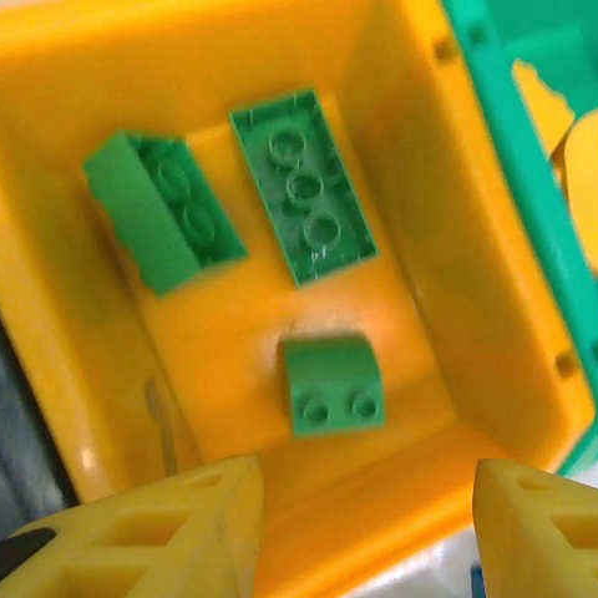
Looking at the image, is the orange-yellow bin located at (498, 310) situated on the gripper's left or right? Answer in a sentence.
Measured against the claw, the orange-yellow bin located at (498, 310) lies right.
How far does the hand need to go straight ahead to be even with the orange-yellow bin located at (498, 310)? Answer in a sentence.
Along the gripper's pointing direction, the orange-yellow bin located at (498, 310) lies ahead of the fingertips by 5.6 cm.
